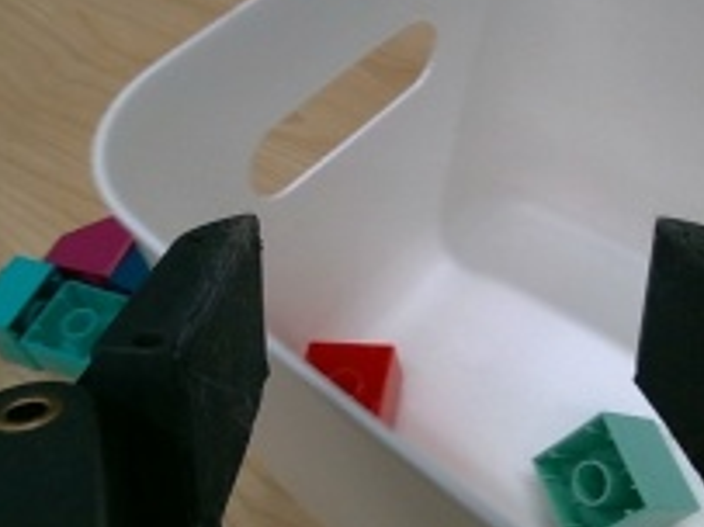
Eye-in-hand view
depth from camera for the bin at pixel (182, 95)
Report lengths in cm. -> 18.1cm
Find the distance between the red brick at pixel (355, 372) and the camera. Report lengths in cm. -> 23.9cm
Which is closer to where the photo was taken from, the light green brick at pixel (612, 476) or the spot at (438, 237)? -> the light green brick at pixel (612, 476)
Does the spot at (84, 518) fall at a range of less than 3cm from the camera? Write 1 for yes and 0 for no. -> 0
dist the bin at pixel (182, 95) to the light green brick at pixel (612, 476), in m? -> 0.160m
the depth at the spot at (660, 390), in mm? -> 95mm
